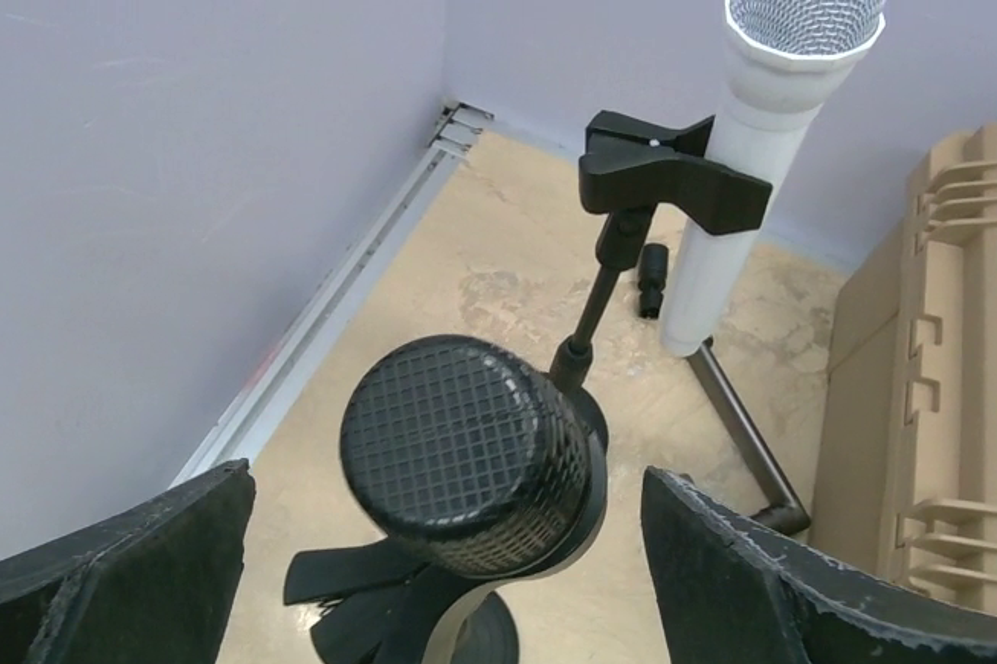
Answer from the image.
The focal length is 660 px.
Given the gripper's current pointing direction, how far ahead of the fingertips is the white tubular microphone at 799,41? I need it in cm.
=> 13.1
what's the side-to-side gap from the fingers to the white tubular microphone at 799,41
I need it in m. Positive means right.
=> 0.107
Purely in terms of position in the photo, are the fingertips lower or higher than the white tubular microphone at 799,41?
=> lower
